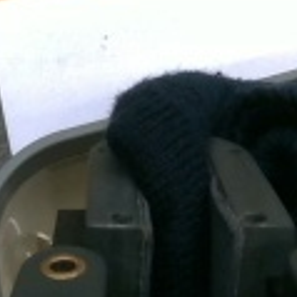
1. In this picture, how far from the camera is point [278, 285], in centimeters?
7.6 cm or so.
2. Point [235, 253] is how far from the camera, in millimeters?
79 mm.
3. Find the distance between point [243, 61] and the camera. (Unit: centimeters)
Close to 31.6 cm.
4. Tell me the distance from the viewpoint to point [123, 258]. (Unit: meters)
It's 0.081 m away.
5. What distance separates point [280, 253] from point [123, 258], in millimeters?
Around 23 mm.
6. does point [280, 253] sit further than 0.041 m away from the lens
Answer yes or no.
yes
